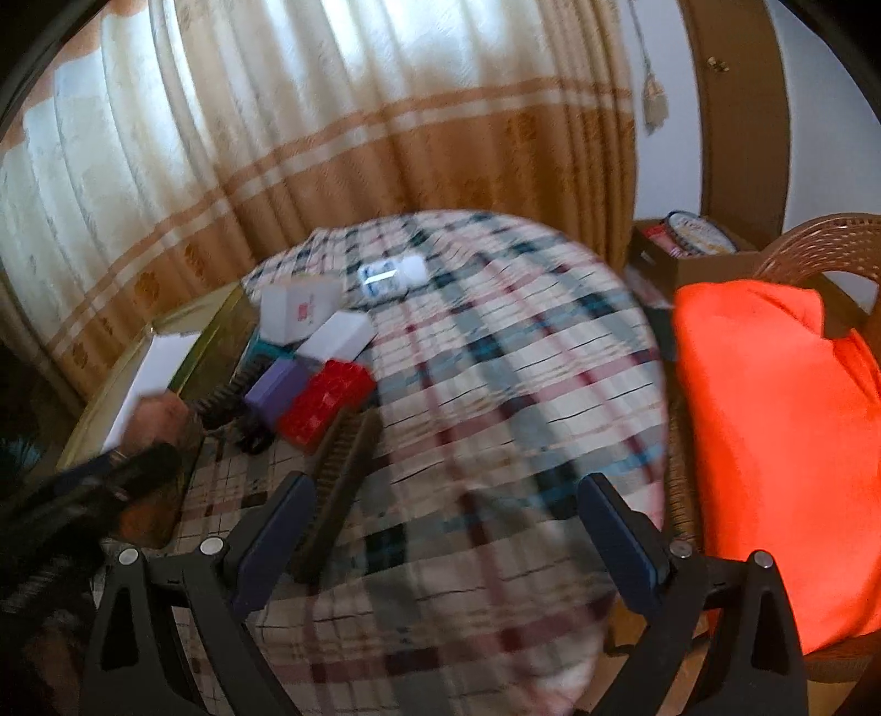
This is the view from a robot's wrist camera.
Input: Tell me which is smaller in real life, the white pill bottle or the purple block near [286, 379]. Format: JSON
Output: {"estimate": "purple block"}
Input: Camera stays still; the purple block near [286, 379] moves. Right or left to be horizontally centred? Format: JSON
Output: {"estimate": "right"}
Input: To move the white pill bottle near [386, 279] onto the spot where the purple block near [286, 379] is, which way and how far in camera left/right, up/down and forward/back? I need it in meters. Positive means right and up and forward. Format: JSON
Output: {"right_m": -0.05, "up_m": -0.08, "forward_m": -0.08}
